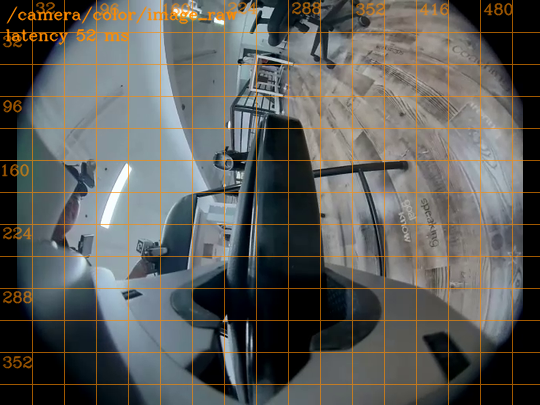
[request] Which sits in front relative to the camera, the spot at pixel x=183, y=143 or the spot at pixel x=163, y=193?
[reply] spot at pixel x=183, y=143
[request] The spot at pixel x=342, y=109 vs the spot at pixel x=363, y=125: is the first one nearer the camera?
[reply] No
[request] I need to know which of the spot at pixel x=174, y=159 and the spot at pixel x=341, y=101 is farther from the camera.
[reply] spot at pixel x=174, y=159
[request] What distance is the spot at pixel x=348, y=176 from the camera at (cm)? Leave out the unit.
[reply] 47.6
